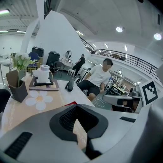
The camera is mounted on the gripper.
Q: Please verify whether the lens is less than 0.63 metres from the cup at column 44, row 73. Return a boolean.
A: true
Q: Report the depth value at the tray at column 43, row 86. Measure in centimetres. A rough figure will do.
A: About 30 centimetres from the camera.
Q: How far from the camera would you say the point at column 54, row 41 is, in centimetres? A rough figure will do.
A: Estimated at 188 centimetres.
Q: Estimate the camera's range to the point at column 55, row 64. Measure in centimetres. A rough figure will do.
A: Looks like 198 centimetres.
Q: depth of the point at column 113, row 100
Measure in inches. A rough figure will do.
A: About 5 inches.
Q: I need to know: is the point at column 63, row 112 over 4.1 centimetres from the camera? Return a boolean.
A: true
